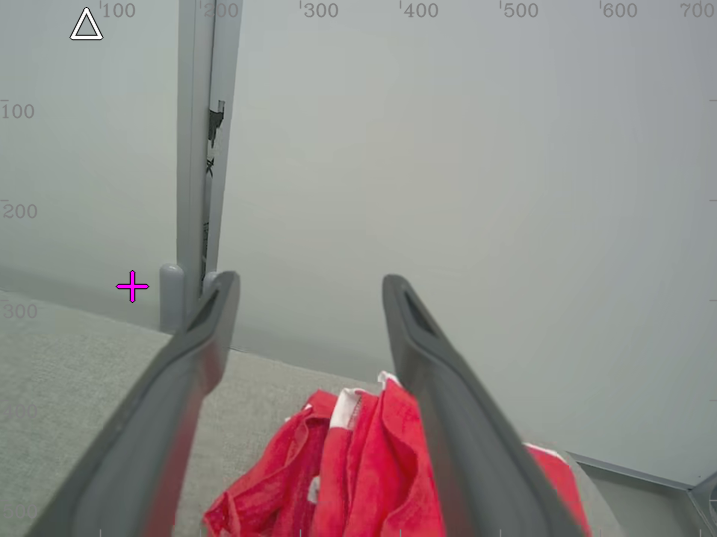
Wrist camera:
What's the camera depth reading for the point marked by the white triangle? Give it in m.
0.361 meters, roughly.
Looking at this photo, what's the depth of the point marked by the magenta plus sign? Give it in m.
Roughly 0.557 meters from the viewpoint.
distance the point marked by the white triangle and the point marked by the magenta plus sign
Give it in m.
About 0.367 meters.
